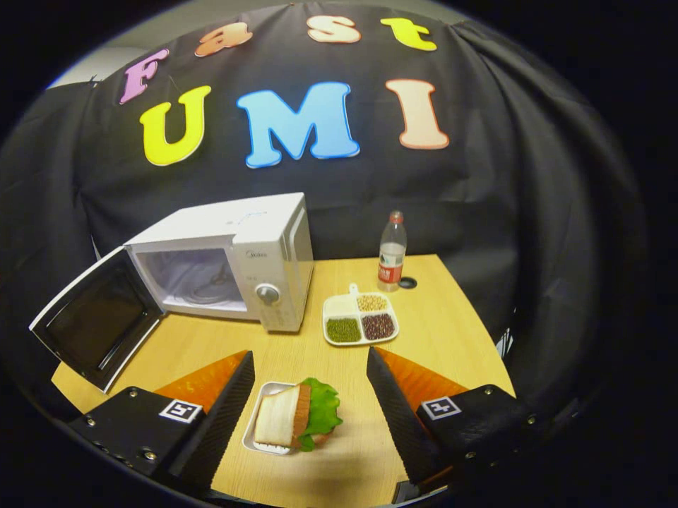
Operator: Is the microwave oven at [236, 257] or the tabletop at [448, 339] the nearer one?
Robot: The microwave oven
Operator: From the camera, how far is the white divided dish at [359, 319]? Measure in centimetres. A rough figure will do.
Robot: Approximately 47 cm
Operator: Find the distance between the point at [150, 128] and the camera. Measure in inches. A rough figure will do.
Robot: Approximately 17 in
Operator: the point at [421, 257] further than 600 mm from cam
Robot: Yes
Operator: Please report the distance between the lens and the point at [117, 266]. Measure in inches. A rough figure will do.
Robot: Approximately 13 in
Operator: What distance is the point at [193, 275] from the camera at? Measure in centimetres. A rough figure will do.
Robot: Approximately 53 cm
